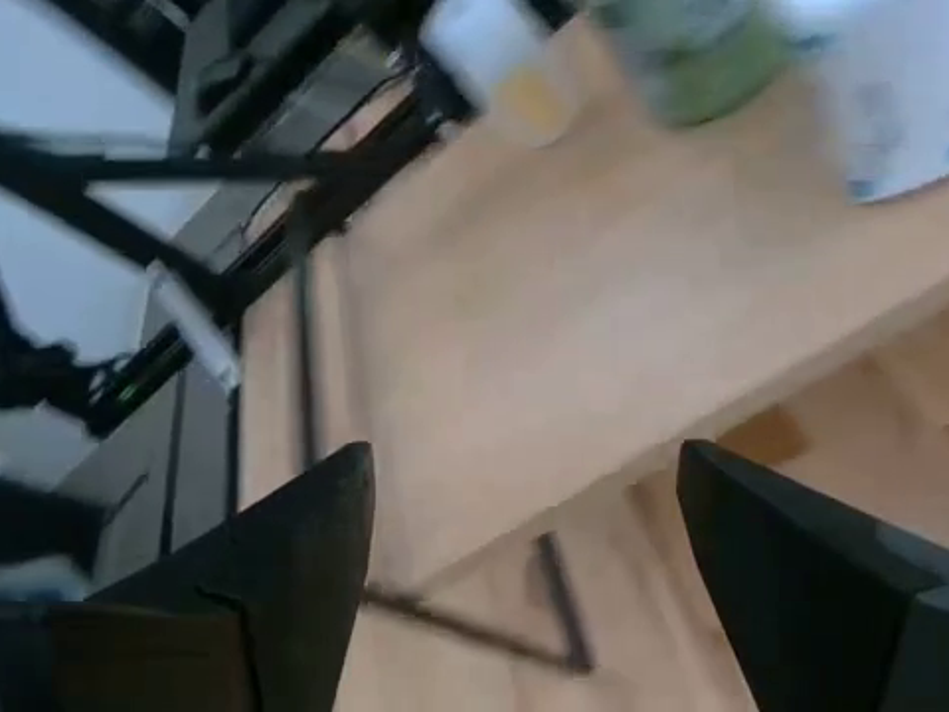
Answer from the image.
Gripper-frame vertical error to the white bottle at (912, 60) (cm)? Digits only. Use signs: + is down.
Answer:
-6.6
The white bottle at (912, 60) is on the left or the right of the end effector?
Answer:
right
Should you shift left or right to be lined up with the green bottle at (702, 50)?
Answer:
right
Is the green bottle at (702, 50) beyond where the jaws end up after a 6 centimeters advance along their pointing direction? Reply YES or NO.
Answer:
YES
Based on the hand-eye camera, up or down to aim at the green bottle at (702, 50)?
Answer:
up
What advance is still needed to bring the fingertips level with the white bottle at (912, 60) (cm)? Digits only.
Answer:
4.4
